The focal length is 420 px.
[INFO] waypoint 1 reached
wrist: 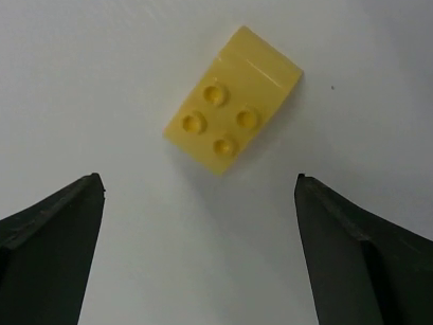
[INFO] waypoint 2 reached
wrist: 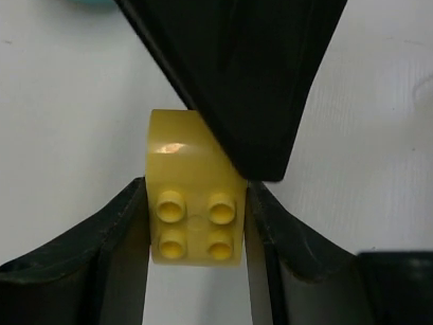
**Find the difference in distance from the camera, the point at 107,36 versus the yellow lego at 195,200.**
28.6 centimeters

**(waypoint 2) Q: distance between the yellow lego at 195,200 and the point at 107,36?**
33.5 centimeters

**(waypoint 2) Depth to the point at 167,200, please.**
12.7 centimeters

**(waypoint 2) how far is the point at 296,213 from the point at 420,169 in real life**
11.9 centimeters

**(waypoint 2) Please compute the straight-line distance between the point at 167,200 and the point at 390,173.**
30.2 centimeters

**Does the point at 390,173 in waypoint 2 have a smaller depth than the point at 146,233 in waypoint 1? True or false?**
false

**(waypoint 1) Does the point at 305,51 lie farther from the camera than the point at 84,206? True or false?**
true

